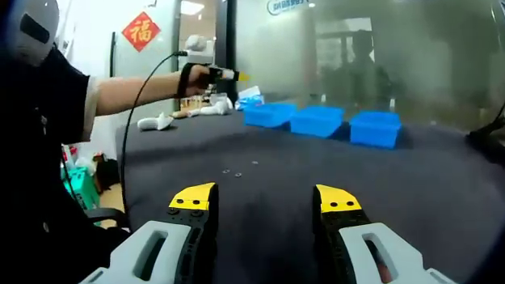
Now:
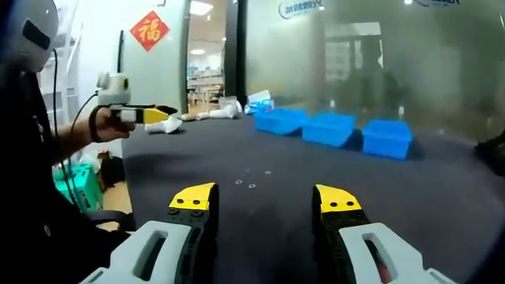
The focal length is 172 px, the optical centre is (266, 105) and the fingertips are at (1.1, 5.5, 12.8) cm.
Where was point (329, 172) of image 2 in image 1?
[319, 164]
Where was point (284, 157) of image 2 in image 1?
[273, 149]
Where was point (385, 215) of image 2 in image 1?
[380, 209]
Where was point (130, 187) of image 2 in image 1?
[124, 186]
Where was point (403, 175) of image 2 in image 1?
[394, 165]
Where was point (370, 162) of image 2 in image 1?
[359, 152]
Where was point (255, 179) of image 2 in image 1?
[244, 172]
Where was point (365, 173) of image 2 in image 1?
[353, 162]
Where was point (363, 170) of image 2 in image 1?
[352, 161]
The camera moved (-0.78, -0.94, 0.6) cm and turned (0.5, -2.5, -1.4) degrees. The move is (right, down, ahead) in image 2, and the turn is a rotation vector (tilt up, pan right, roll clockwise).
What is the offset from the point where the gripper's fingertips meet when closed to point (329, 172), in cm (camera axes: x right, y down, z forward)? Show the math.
Match in image 1: (319, 164)
Lens distortion: small
Without the rotation = (319, 164) rotated by (-0.5, 2.5, 1.4) degrees = (326, 168)
Shift in y = 168 - 172 = -4 px, too small to triangulate
Estimated depth: about 27.1 cm
Right of the camera: about 11.0 cm
Down from the camera: about 11.8 cm
From the fingertips = (right, down, depth) - fingertips = (11.0, 11.8, 27.1) - (1.1, 5.5, 12.8) = (9.9, 6.3, 14.3) cm
Between the fingers? no
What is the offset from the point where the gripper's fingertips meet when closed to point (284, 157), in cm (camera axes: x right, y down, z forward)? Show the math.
Match in image 1: (273, 149)
Lens distortion: small
Without the rotation = (273, 149) rotated by (-0.5, 2.5, 1.4) degrees = (279, 151)
Shift in y = 151 - 157 = -6 px, too small to triangulate
Estimated depth: about 34.6 cm
Right of the camera: about 3.8 cm
Down from the camera: about 10.8 cm
From the fingertips = (right, down, depth) - fingertips = (3.8, 10.8, 34.6) - (1.1, 5.5, 12.8) = (2.7, 5.3, 21.8) cm
Between the fingers? no
